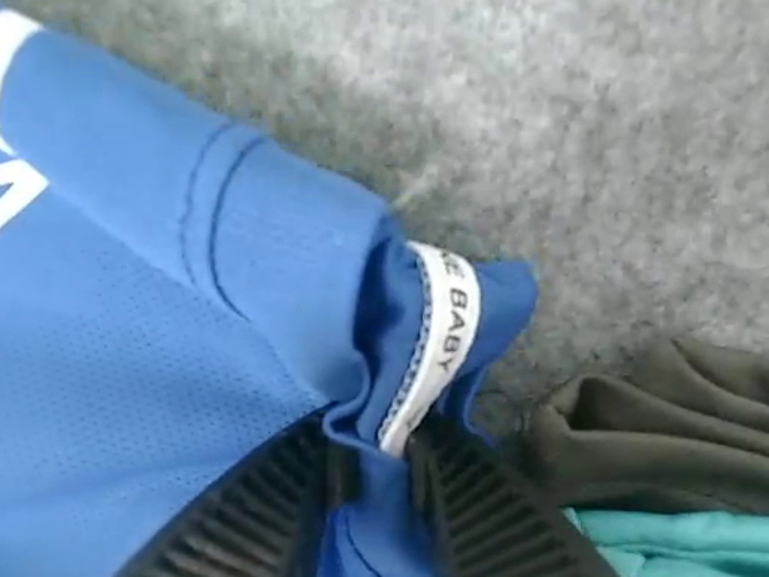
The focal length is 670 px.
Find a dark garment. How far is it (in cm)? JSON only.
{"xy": [714, 429], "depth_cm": 10.9}
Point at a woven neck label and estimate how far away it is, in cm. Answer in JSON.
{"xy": [451, 287], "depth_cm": 10.0}
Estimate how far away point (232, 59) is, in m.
0.105
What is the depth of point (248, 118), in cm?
10.9
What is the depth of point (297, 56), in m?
0.105
